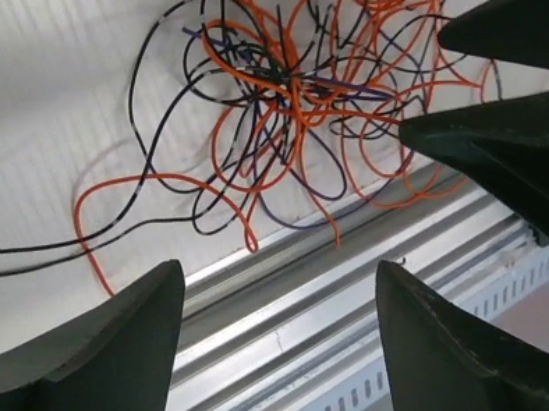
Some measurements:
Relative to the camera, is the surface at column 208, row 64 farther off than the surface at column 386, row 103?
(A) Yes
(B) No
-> (B) No
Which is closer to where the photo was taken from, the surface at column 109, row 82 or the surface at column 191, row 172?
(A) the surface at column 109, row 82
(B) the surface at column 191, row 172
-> (A) the surface at column 109, row 82
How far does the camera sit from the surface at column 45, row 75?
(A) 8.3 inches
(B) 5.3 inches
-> (A) 8.3 inches
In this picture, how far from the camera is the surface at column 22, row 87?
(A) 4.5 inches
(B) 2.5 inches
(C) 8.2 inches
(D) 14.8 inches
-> (C) 8.2 inches
